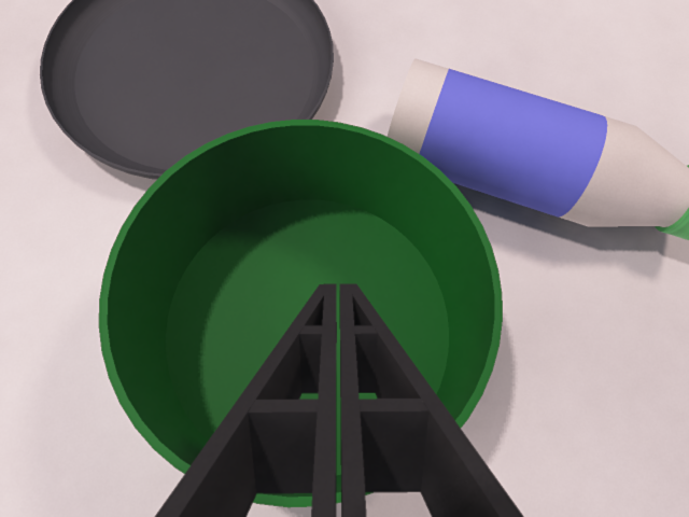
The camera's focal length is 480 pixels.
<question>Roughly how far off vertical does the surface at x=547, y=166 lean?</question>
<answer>43 degrees</answer>
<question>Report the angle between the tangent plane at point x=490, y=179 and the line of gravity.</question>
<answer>8 degrees</answer>
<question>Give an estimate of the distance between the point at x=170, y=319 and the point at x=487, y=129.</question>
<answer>0.148 m</answer>
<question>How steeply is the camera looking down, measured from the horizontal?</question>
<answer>69 degrees</answer>
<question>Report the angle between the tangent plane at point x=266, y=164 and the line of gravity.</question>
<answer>1 degree</answer>
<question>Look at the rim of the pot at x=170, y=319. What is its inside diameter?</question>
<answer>0.118 m</answer>
